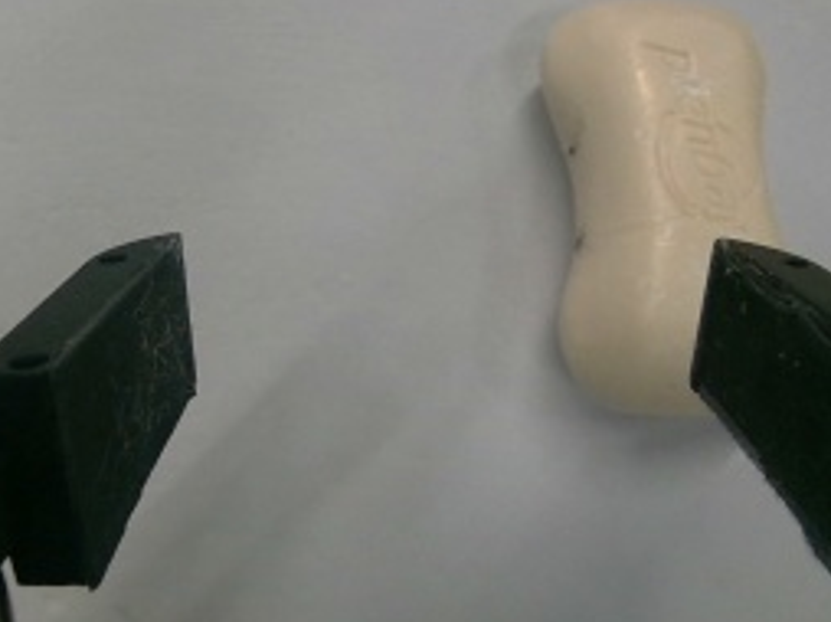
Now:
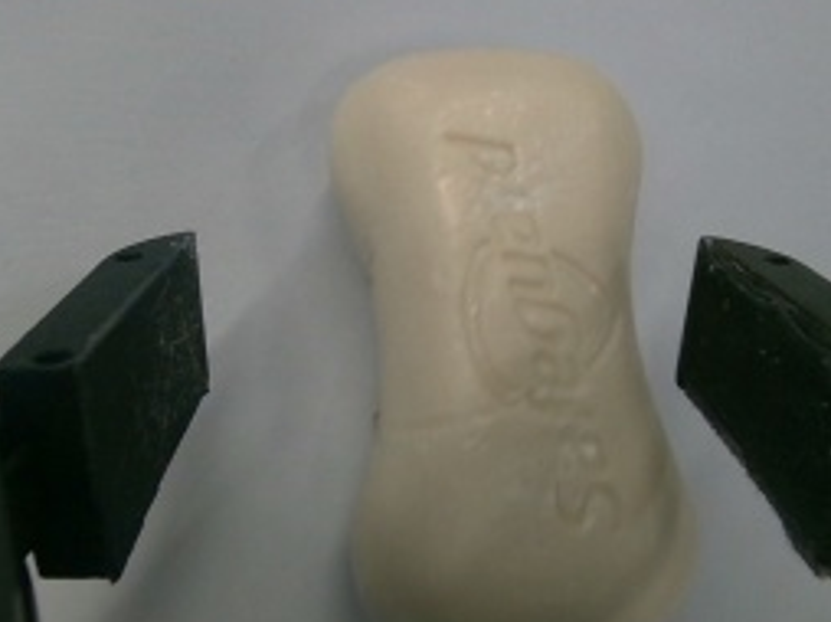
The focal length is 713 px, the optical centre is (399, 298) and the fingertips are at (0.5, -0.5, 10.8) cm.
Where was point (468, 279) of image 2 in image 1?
[660, 135]
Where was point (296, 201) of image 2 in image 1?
[500, 111]
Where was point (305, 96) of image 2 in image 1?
[506, 36]
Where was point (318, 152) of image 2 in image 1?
[516, 76]
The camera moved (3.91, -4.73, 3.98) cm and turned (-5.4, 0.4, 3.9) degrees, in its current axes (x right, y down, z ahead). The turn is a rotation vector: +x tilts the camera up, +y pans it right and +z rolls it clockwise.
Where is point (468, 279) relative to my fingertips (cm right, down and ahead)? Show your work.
Same point in image 1: (660, 135)
Lens distortion: small
Corrected for the turn = (660, 135) rotated by (5.4, -0.4, -3.9) degrees = (647, 45)
Disparity in y = 45 - 279 = -234 px
Pixels from centre = 45 - 298 = -253 px
Depth = (focal length * move down - pixels from centre * move ahead) / disparity = (713 * (-4.73) - (-253) * 3.98) / (-234) = (-3372.49 - (-1006.94)) / (-234) = -2365.55 / (-234) = 10.1 cm
Right of the camera = (x - centre x) * depth / focal length = (468 - 399) * 10.1 / 713 = 1.0 cm
Down from the camera = (y - centre y) * depth / focal length = (279 - 298) * 10.1 / 713 = -0.3 cm
From the fingertips = (right, down, depth) - fingertips = (1.0, -0.3, 10.1) - (0.5, -0.5, 10.8) = (0.5, 0.2, -0.7) cm
Is that point where the fingertips would close? yes
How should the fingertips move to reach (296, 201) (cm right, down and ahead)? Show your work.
Same point in image 1: (500, 111)
Lens distortion: small
Corrected for the turn = (500, 111) rotated by (5.4, -0.4, -3.9) degrees = (482, 31)
Disparity in x = 482 - 296 = 186 px
Pixels from centre = 482 - 399 = 83 px
Depth = (focal length * move right - pixels from centre * move ahead) / disparity = (713 * 3.91 - 83 * 3.98) / 186 = (2787.83 - 330.34) / 186 = 2457.49 / 186 = 13.2 cm
Right of the camera = (x - centre x) * depth / focal length = (296 - 399) * 13.2 / 713 = -1.9 cm
Down from the camera = (y - centre y) * depth / focal length = (201 - 298) * 13.2 / 713 = -1.8 cm
From the fingertips = (right, down, depth) - fingertips = (-1.9, -1.8, 13.2) - (0.5, -0.5, 10.8) = (-2.4, -1.3, 2.4) cm
Is that point where the fingertips would close? no
